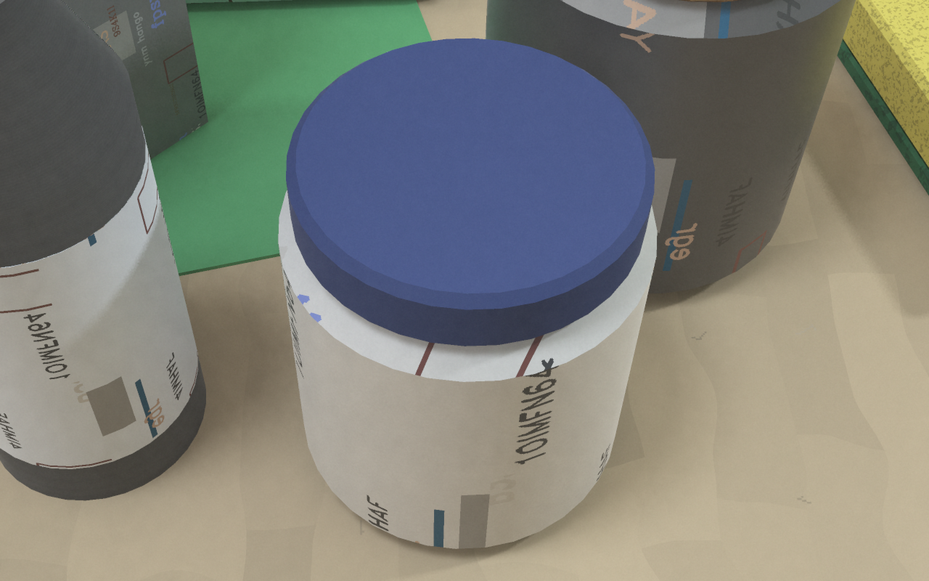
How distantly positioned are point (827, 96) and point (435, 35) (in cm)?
12.3

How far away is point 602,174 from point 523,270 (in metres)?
0.028

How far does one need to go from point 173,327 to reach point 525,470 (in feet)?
0.273

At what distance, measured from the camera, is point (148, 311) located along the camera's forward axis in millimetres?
263

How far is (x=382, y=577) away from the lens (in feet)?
0.944

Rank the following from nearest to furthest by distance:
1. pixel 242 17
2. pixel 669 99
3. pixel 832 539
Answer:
pixel 669 99 → pixel 832 539 → pixel 242 17

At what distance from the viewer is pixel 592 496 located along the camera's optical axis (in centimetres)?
30.2

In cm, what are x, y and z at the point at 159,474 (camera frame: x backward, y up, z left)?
(-30.2, -4.4, 7.3)

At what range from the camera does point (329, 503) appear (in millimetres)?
299

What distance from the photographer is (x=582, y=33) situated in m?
0.271

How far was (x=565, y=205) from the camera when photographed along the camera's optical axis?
0.763 feet

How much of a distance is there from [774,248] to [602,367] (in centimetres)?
12.2

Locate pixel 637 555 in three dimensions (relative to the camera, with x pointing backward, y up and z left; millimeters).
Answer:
(-293, -61, -40)

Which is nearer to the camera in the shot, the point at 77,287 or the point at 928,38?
the point at 77,287

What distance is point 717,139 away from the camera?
287 mm

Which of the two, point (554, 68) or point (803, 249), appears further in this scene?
point (803, 249)

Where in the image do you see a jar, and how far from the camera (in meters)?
[465, 285], 0.221 meters

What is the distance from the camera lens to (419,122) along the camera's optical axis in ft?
0.804
